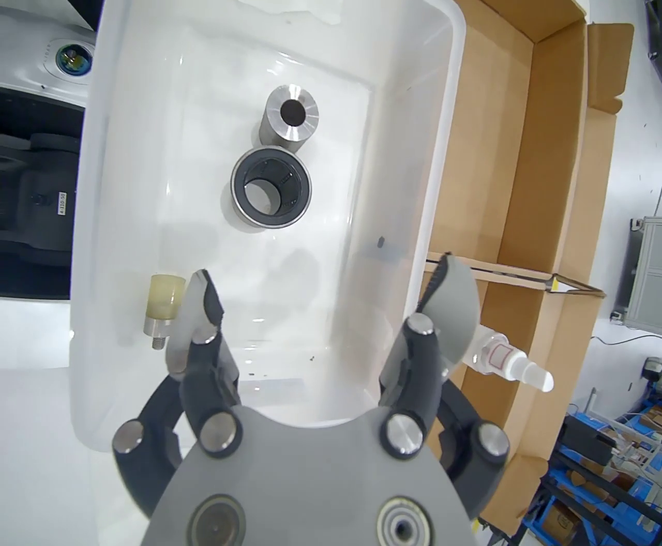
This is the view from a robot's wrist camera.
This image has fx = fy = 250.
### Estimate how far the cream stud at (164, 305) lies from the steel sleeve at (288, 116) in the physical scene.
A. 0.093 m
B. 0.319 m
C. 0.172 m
C

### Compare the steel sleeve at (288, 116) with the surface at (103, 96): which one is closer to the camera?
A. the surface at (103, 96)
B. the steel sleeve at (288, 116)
A

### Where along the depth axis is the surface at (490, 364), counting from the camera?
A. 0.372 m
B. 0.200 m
B

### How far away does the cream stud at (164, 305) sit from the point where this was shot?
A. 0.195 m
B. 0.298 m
A

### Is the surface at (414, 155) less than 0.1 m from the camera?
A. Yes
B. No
B

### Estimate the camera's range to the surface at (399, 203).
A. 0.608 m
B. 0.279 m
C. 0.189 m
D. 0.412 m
C

